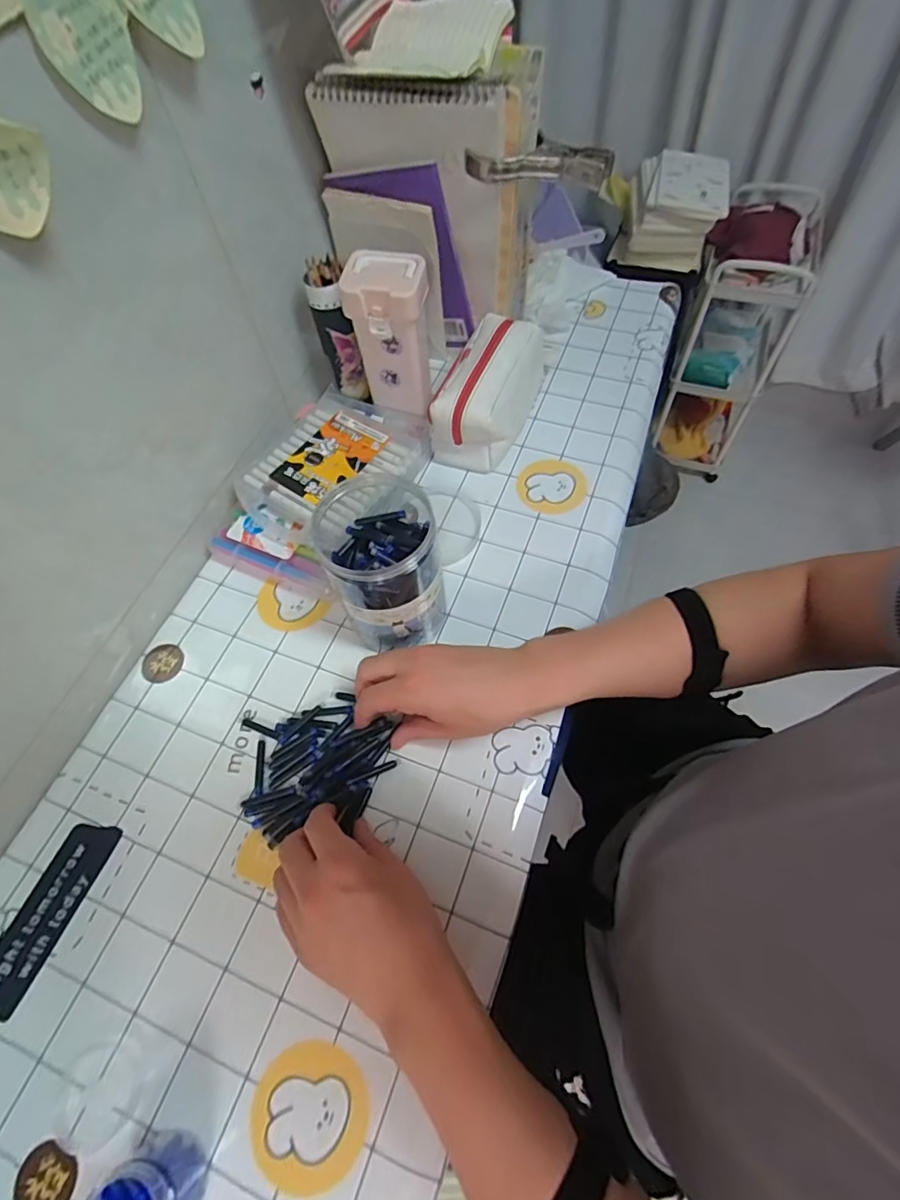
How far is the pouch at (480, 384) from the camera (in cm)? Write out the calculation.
Opposite edges: (523, 320), (451, 466)
Actual span ≈ 19.2 cm
Span in the image = √((523 − 451)² + (466 − 320)²) = 163 px
Focal length ≈ 530 px
Depth = focal length × actual span ÷ span in the image = 530 × 19.2 ÷ 163 = 62.4 cm
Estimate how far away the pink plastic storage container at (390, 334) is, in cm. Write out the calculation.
Opposite edges: (383, 251), (386, 409)
Actual span ≈ 17.6 cm
Span in the image = √((386 − 383)² + (409 − 251)²) = 158 px
Depth = focal length × actual span ÷ span in the image = 530 × 17.6 ÷ 158 = 59.0 cm
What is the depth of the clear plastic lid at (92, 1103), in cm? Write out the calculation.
Opposite edges: (123, 1038), (82, 1155)
Actual span ≈ 8.6 cm
Span in the image = √((123 − 82)² + (1155 − 1038)²) = 124 px
Depth = focal length × actual span ÷ span in the image = 530 × 8.6 ÷ 124 = 36.8 cm
